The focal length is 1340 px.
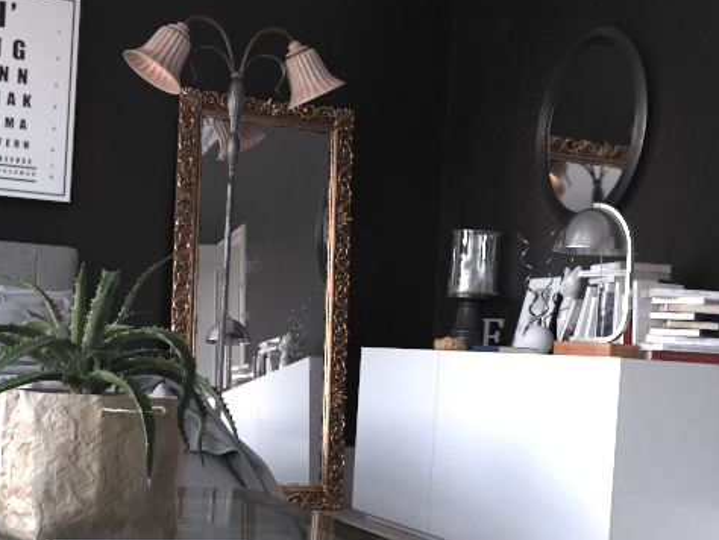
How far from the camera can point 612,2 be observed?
20.6 ft

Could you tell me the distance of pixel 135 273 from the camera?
23.2 feet

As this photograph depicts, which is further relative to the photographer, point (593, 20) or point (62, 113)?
point (62, 113)

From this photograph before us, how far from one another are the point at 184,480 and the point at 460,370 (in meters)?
1.96

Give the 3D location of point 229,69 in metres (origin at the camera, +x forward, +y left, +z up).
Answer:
(7.32, 0.69, 1.07)

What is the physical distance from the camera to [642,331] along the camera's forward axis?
5233 mm

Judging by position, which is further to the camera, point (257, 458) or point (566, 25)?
point (566, 25)

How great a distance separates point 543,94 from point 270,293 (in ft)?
5.79

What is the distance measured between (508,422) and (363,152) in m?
2.55

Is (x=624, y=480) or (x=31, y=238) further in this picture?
(x=31, y=238)

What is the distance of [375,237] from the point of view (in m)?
7.60

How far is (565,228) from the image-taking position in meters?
5.14

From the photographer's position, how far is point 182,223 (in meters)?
7.07

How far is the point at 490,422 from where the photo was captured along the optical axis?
18.4ft

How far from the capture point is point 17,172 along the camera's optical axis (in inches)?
268

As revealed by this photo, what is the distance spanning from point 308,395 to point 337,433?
0.26 meters

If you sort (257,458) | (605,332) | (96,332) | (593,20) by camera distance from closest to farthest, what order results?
(96,332) → (257,458) → (605,332) → (593,20)

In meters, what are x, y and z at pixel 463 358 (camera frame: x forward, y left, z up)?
(5.89, -0.46, -0.39)

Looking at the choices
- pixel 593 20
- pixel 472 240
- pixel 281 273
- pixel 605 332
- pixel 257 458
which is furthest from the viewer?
pixel 281 273

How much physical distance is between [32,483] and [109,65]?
5.64 metres

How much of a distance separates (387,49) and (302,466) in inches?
93.7

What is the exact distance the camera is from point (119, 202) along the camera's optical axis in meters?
7.06

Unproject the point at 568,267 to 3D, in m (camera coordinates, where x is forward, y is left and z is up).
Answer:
(5.85, -0.90, 0.01)
